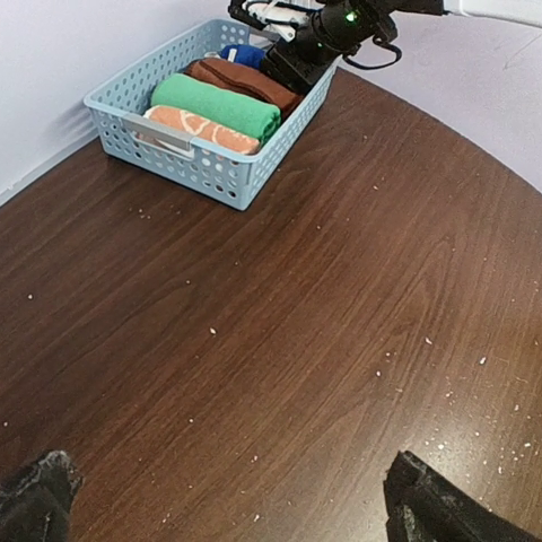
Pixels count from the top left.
gripper-closest of the basket at pixel (199, 164) and the rust-brown towel at pixel (229, 76) ... The basket
forward gap from the jaw tips along the tool axis to the green towel at pixel (247, 115) ... 0.340m
gripper line to the green towel at pixel (247, 115), vertical (wrist cam) ... Up by 0.093m
the green towel at pixel (247, 115) L-R distance from jaws ... Right by 0.021m
